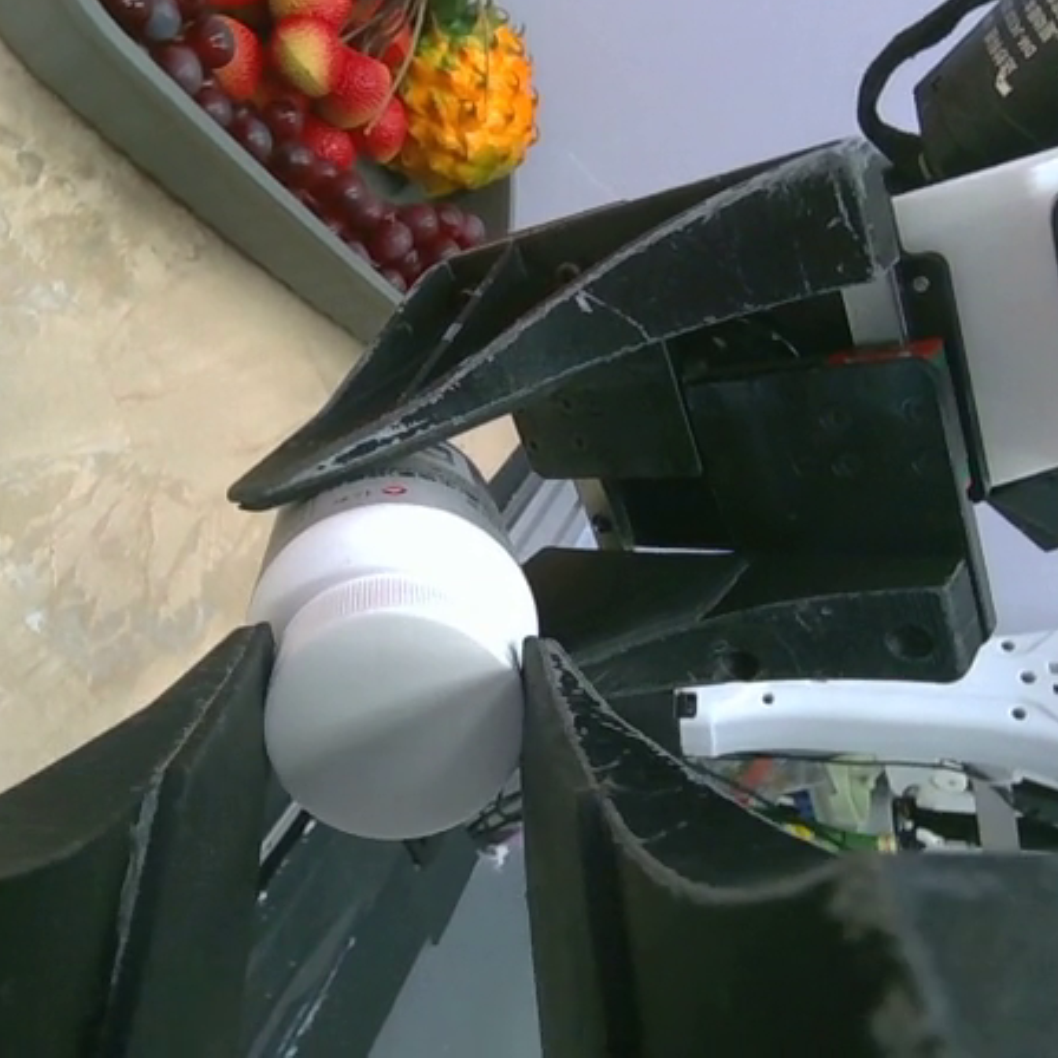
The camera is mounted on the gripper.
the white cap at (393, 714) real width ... 2.9 centimeters
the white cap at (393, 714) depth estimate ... 12.7 centimeters
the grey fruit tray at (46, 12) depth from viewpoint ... 33.4 centimeters
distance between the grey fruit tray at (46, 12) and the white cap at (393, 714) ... 32.5 centimeters
